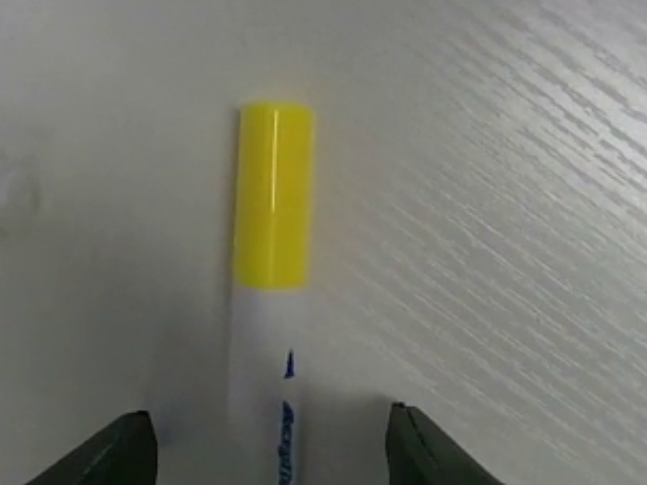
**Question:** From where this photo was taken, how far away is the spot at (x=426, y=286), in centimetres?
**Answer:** Its depth is about 15.0 centimetres.

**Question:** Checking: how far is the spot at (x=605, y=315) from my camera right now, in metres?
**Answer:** It's 0.149 metres away.

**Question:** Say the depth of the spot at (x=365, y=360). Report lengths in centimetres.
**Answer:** Roughly 15.0 centimetres from the viewpoint.

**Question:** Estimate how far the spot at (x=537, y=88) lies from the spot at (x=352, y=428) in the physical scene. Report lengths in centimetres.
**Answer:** Estimated: 6.8 centimetres.

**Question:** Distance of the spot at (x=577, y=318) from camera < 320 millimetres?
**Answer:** Yes.

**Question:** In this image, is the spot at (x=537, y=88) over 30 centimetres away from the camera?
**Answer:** No.

